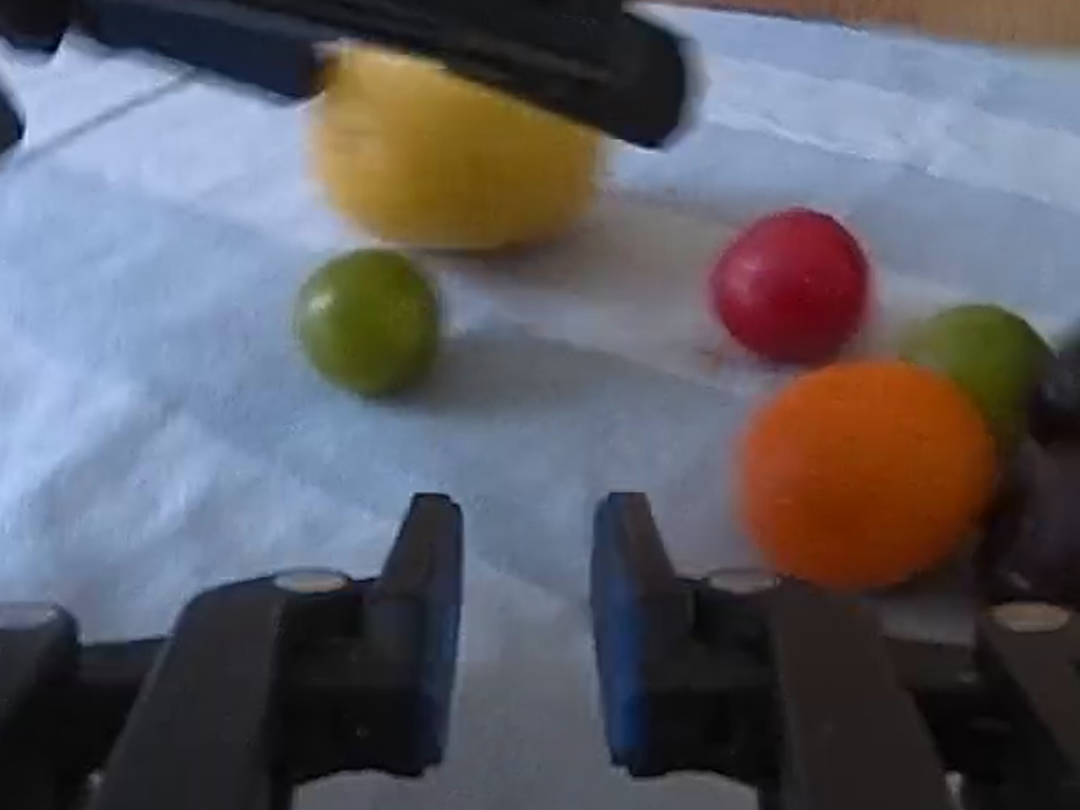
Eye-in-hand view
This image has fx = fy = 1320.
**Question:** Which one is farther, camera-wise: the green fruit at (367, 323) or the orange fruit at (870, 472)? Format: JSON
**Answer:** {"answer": "green fruit"}

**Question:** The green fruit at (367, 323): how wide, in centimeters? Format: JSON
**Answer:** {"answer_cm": 2.8}

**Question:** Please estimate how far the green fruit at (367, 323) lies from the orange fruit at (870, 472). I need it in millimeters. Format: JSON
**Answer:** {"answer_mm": 98}

